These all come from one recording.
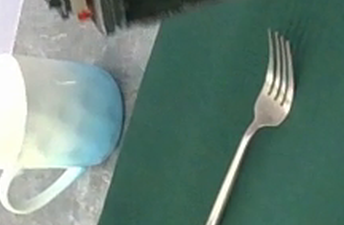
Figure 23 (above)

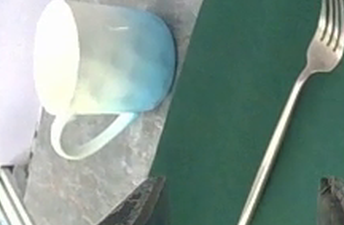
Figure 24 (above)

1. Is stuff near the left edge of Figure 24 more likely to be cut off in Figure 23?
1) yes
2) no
1) yes
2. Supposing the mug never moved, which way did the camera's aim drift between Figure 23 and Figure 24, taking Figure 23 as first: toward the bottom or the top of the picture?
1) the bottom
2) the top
1) the bottom
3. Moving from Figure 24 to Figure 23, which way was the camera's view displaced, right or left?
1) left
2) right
2) right
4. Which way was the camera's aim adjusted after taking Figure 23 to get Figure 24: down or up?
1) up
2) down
2) down
